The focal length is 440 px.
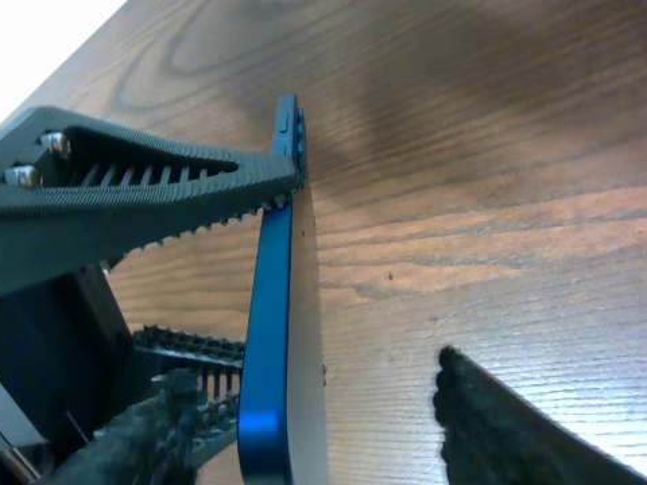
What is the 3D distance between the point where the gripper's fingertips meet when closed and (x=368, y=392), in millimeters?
202

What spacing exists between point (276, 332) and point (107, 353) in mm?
102

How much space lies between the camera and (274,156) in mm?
117

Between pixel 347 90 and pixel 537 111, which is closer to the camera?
pixel 537 111

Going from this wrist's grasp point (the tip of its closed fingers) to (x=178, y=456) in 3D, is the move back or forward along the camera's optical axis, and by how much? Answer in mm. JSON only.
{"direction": "back", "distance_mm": 26}

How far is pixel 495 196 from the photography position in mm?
246

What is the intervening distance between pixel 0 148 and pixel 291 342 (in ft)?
0.258

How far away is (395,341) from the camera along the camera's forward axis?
27.5cm

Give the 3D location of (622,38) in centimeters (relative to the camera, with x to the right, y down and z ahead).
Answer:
(14.4, -9.9, 21.7)

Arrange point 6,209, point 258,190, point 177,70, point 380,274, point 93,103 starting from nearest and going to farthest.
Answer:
point 6,209
point 258,190
point 380,274
point 177,70
point 93,103

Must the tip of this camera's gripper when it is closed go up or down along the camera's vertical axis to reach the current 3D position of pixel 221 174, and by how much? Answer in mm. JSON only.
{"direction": "up", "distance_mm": 52}

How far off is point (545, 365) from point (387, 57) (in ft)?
0.669

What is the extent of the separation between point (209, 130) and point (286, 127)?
9.45 inches

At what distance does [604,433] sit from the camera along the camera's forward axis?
21.7 centimetres

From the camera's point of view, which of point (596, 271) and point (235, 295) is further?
point (235, 295)

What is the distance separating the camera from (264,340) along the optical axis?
0.082 meters

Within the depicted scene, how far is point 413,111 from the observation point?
27.2cm

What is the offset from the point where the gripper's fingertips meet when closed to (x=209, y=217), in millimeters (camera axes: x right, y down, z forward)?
(-21, -40, 6)

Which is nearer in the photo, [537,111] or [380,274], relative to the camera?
[537,111]

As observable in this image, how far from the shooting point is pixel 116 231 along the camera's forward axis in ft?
0.299

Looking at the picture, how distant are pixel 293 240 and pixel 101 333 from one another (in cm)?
9.1

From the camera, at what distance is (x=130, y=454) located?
0.197ft

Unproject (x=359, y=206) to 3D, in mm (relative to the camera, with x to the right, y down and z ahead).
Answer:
(23, -24, 290)

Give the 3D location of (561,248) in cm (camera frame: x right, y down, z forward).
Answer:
(12.1, 0.3, 22.9)

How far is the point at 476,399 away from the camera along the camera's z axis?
2.90 inches

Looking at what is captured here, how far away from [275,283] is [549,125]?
0.202 m

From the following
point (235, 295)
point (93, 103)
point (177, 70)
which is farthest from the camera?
point (93, 103)
